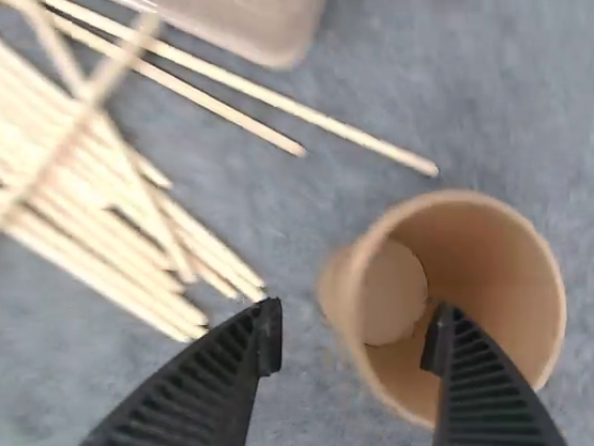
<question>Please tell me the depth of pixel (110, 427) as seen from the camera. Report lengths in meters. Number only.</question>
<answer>0.08</answer>
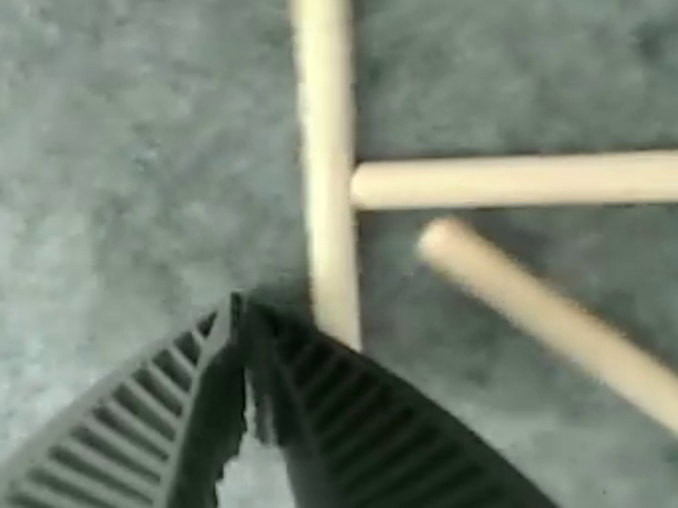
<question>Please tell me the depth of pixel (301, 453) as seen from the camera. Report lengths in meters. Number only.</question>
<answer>0.10</answer>
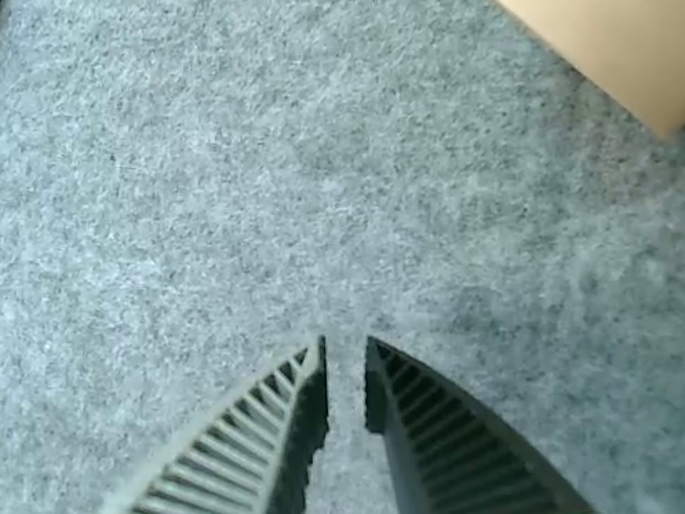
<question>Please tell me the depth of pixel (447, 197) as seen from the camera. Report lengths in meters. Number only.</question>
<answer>0.16</answer>
